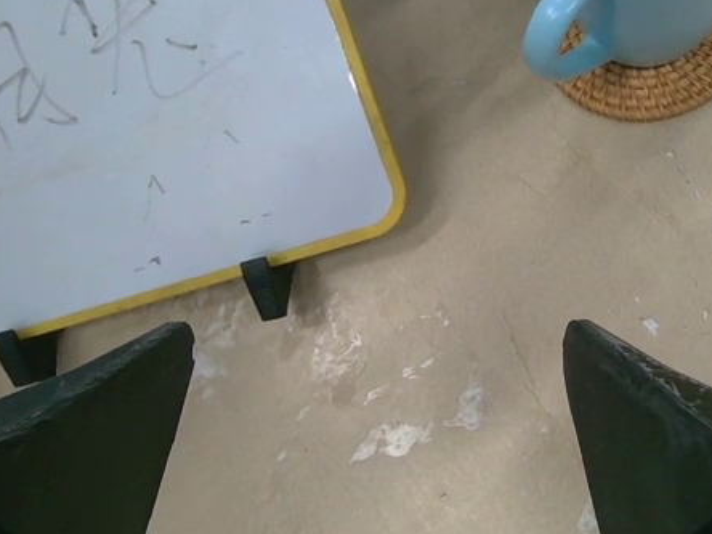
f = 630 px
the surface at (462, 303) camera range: 30 cm
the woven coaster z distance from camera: 27 cm
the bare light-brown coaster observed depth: can't see any bare light-brown coaster
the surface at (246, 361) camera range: 33 cm
